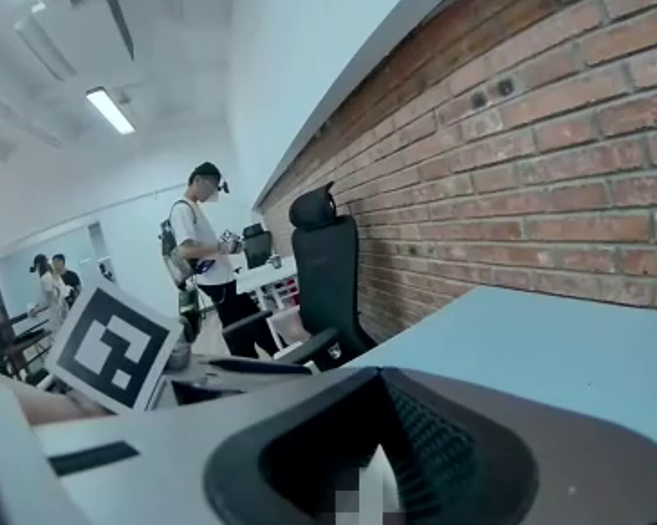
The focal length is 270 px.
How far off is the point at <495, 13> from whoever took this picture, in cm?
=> 33.4 cm
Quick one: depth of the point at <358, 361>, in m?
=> 0.528 m
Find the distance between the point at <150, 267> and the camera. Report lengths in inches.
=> 162.1 in
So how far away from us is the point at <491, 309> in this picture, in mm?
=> 516 mm
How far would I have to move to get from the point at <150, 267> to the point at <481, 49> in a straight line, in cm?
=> 487.9 cm
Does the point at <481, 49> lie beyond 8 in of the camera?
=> yes
